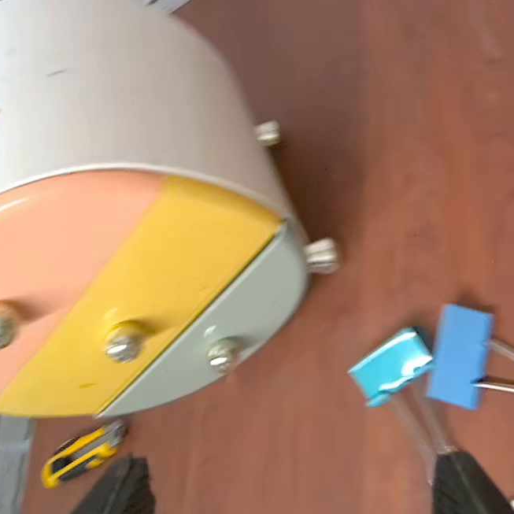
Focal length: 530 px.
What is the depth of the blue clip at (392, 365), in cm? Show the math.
Actual size ≈ 5.1 cm
Opposite edges: (361, 390), (424, 342)
Apparent size = √((424 - 361)² + (390 - 342)²) = 79 px
Depth = focal length × actual size / apparent size = 530 × 5.1 / 79 = 34.2 cm
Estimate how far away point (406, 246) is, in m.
0.353
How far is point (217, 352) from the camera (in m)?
0.363
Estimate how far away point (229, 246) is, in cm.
29.9
